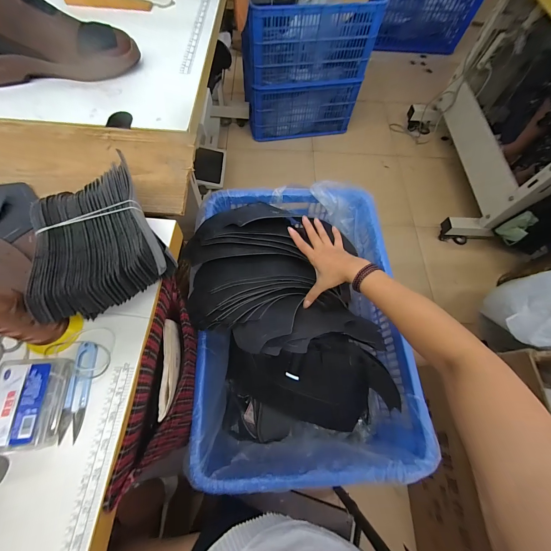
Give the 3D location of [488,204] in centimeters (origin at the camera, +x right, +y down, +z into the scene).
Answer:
(93.0, -30.9, 116.1)

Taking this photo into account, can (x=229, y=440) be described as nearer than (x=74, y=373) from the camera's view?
No

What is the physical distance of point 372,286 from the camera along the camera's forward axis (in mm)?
413

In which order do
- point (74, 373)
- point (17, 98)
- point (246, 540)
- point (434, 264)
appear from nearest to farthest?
point (74, 373) → point (246, 540) → point (17, 98) → point (434, 264)

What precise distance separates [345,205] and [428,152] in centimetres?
125.4

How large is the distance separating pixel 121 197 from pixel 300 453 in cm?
49.2

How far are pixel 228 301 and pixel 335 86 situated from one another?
1.385 meters

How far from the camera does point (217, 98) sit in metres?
1.371

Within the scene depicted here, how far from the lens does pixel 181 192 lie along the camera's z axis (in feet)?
1.360

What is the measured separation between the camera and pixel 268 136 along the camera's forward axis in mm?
1482

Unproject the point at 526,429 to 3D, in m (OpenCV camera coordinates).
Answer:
(0.195, 0.120, 0.207)

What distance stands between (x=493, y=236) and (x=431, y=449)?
43.21 inches

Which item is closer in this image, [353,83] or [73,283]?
[73,283]

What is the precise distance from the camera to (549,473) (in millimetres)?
177

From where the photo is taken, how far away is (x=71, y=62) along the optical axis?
1.558 ft

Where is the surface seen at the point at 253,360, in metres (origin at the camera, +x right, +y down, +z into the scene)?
(-0.049, 0.187, 0.585)

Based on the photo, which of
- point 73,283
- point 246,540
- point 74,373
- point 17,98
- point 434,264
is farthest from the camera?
point 434,264

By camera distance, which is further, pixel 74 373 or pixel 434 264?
pixel 434 264

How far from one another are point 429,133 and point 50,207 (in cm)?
181.8

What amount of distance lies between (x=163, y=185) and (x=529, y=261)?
150.0 centimetres

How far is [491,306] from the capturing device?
761mm

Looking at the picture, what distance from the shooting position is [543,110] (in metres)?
1.097

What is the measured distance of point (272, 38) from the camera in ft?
3.624
